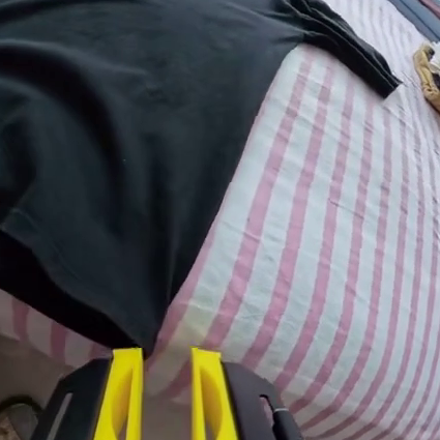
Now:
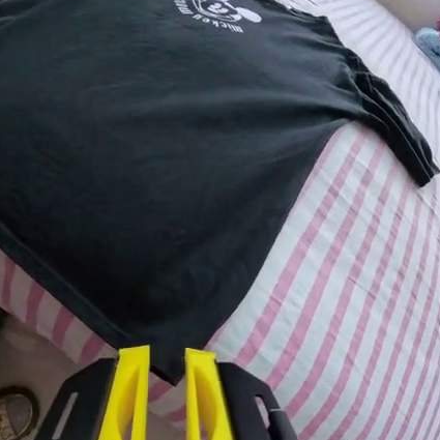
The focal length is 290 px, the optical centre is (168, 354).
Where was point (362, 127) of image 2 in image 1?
[308, 47]
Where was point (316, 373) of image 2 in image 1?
[316, 310]
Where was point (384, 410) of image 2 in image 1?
[399, 340]
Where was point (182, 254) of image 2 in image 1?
[131, 207]
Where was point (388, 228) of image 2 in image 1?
[361, 143]
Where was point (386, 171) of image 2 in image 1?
[344, 86]
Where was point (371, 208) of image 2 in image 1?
[337, 125]
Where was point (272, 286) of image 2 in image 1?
[244, 222]
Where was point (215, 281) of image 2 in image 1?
[176, 229]
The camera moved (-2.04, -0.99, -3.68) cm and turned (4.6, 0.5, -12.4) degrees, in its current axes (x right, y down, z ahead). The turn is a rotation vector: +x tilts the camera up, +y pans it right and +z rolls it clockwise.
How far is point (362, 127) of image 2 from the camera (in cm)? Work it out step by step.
Same point in image 1: (308, 47)
Lens distortion: too large to triangulate
Depth ~ 34.7 cm
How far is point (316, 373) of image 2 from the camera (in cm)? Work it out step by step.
Same point in image 1: (316, 310)
Lens distortion: too large to triangulate
Depth ~ 28.6 cm
